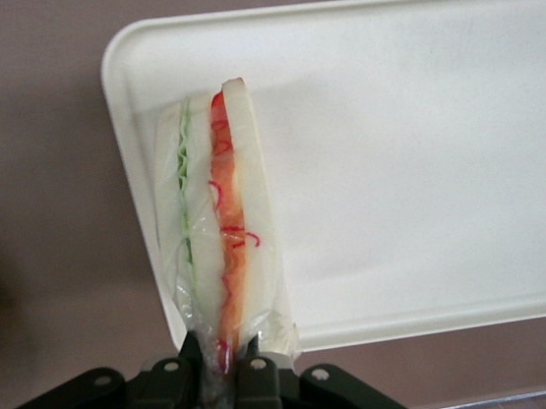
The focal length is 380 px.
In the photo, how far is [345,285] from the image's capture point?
320 mm

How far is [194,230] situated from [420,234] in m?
0.222

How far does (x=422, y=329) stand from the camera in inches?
13.47

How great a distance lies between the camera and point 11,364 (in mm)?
322

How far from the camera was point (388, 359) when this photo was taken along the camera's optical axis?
0.362 m

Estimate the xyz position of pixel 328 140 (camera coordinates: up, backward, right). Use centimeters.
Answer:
(4.5, -26.8, 3.8)

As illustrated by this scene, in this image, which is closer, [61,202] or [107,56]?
[107,56]

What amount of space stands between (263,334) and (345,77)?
0.601 ft

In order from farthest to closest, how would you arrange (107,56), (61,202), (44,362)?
(44,362)
(61,202)
(107,56)

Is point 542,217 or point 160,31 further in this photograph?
point 542,217

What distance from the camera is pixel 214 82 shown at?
9.66 inches

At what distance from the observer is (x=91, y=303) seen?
306 mm

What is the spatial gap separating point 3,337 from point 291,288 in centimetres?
24.2

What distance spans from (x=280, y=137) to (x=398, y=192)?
0.101 metres

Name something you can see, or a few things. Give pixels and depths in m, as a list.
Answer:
- sandwich (216, 238): 0.138 m
- tray (427, 149): 0.278 m

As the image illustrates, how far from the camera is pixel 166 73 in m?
0.241

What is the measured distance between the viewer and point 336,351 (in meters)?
0.352

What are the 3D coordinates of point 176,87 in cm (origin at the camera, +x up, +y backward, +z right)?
(7.4, -24.4, -6.2)
